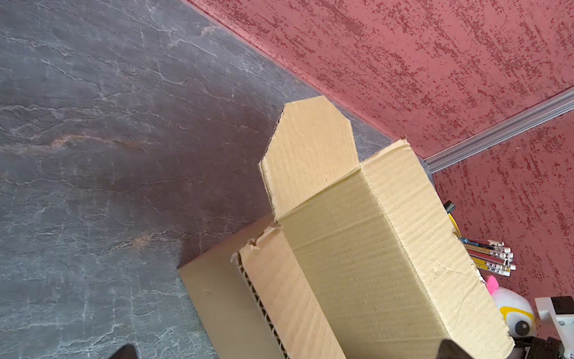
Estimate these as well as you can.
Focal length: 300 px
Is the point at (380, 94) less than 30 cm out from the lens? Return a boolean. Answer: false
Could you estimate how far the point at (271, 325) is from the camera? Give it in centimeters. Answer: ~12.7 cm
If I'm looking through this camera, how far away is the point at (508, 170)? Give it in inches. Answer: ~29.6 in
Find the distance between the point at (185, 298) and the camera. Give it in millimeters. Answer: ~299 mm
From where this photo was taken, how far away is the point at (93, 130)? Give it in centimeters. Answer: ~30.4 cm
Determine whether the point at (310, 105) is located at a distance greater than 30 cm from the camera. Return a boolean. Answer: false
